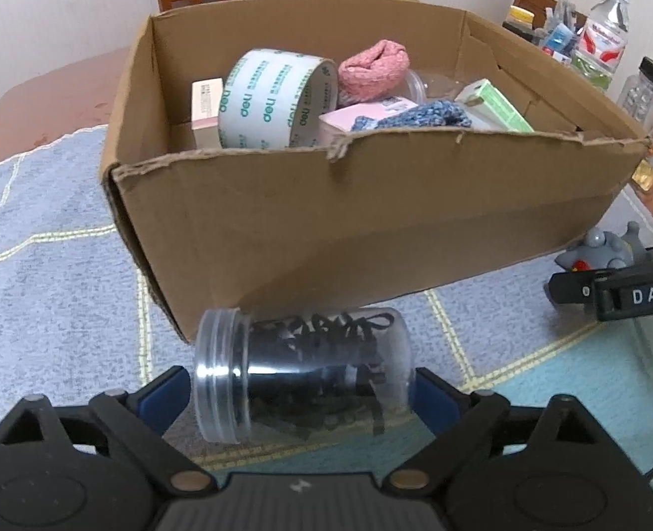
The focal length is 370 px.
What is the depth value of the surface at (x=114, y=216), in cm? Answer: 9.7
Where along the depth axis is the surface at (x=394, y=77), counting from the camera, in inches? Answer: 9.5
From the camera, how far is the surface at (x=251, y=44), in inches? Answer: 10.1
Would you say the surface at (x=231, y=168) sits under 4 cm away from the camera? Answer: Nope
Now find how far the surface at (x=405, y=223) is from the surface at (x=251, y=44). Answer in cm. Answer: 22.0
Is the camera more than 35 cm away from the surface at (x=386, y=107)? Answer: Nope
